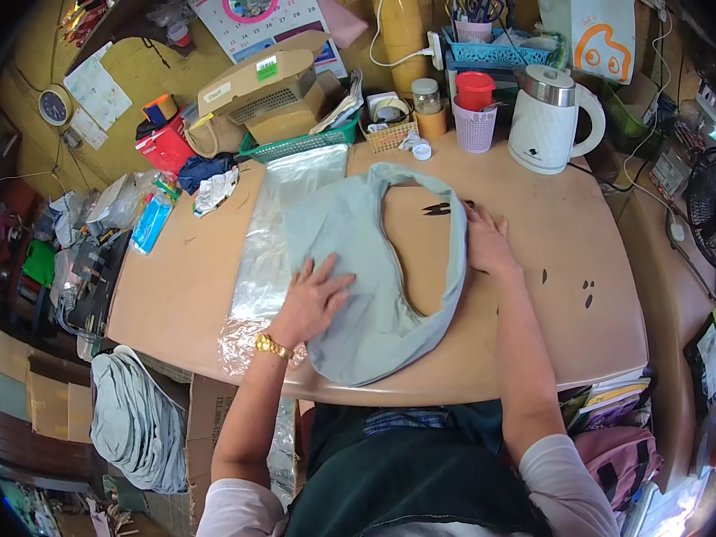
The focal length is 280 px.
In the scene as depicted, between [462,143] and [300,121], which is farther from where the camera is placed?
[300,121]

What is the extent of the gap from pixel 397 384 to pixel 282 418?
0.525 m

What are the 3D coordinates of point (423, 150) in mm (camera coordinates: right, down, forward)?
(145, -262, 561)

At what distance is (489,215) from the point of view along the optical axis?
452mm

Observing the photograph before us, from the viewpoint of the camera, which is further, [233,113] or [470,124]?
[233,113]

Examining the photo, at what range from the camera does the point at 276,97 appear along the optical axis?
516 mm

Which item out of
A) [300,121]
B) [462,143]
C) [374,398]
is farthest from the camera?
[300,121]

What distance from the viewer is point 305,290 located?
0.397 meters

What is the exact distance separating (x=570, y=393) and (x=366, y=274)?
43.7cm

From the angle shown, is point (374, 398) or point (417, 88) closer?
point (374, 398)

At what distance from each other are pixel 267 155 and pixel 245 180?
0.316 feet

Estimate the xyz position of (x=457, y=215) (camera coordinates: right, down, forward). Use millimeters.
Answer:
(150, -81, 394)

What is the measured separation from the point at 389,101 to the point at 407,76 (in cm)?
9.8

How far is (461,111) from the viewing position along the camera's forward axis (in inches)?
18.23

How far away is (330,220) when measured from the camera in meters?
0.500

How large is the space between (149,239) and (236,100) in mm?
570

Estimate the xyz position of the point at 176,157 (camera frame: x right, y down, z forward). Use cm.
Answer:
(-64.7, -39.7, 76.3)

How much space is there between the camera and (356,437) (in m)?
0.369

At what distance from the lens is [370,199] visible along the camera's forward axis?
0.502 meters

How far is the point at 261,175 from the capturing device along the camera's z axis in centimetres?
69.7

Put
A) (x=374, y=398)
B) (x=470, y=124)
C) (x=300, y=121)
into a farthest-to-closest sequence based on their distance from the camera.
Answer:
1. (x=300, y=121)
2. (x=470, y=124)
3. (x=374, y=398)

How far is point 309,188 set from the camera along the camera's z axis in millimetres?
607

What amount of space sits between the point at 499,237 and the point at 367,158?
1.188 feet
